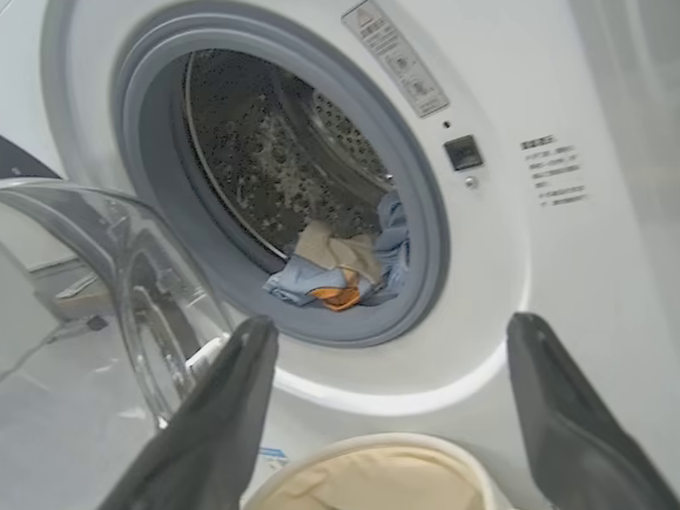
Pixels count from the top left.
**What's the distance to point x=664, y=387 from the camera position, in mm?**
396 mm

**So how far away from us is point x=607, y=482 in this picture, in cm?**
7.7 cm

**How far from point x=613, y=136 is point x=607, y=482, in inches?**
11.2 in

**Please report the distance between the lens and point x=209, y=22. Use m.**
0.428 m

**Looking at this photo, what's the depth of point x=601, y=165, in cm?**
32.2 cm

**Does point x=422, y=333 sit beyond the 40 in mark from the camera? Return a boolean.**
false

